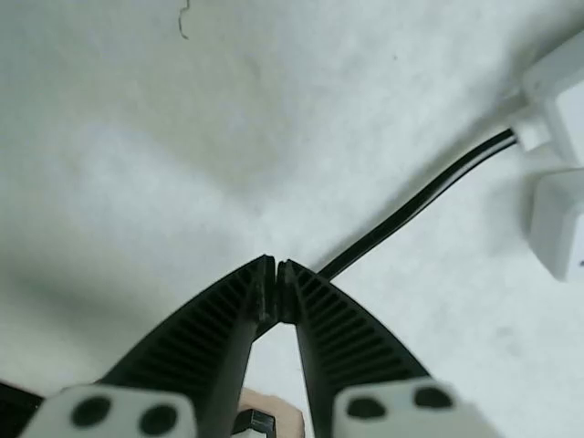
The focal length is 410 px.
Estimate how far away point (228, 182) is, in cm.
14.2
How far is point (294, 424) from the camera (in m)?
0.206
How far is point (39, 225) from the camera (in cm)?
15.5
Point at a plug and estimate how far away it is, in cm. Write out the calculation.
Location: (557, 237)
Edge pixels: (557, 173), (557, 278)
Span in the image = 278 - 173 = 105 px
True span ~ 3.2 cm
Distance from the camera = focal length * true span / span in the image = 410 * 3.2 / 105 = 12.5 cm
